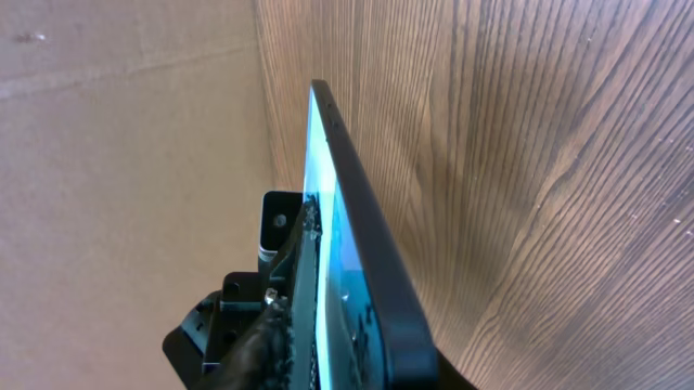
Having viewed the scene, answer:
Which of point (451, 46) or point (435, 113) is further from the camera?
point (435, 113)

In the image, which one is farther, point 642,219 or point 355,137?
point 355,137

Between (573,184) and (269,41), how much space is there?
371 millimetres

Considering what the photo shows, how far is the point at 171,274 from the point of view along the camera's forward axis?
52.5 cm

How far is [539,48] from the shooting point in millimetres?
250

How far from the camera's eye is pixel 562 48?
24.0 cm

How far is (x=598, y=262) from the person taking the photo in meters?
0.292

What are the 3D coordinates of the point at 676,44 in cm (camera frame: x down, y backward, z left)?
(-8.7, -20.4, -19.4)

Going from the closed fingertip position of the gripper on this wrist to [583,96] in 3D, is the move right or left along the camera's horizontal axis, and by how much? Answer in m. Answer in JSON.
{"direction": "right", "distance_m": 0.169}

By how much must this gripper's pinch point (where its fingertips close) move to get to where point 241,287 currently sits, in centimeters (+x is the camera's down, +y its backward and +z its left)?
(1.5, -9.0, 5.4)

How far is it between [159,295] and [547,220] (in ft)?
1.710

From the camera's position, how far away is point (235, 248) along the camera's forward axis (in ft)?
1.983

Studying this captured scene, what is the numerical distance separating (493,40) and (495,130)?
72 millimetres

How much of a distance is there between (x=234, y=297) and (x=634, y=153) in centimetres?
27.7

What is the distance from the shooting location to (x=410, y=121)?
355mm

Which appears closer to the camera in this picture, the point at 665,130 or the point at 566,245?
the point at 665,130

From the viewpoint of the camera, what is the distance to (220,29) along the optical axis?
41.6 cm

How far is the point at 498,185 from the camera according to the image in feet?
1.053

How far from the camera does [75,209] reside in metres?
0.384

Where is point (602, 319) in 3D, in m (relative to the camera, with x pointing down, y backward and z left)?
(0.113, -0.312, -0.232)

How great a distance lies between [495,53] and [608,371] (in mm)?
316

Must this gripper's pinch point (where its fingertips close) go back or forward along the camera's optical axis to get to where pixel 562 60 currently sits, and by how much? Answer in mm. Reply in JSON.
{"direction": "forward", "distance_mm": 149}

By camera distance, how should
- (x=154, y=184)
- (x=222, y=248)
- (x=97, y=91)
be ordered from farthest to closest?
(x=222, y=248) > (x=154, y=184) > (x=97, y=91)

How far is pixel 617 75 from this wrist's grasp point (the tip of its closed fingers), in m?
0.249

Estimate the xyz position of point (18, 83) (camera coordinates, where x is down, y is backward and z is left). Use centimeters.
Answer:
(-9.6, -30.6, 28.5)

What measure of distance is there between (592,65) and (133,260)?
1.754 feet

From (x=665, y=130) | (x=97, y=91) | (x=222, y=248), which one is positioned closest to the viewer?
(x=665, y=130)
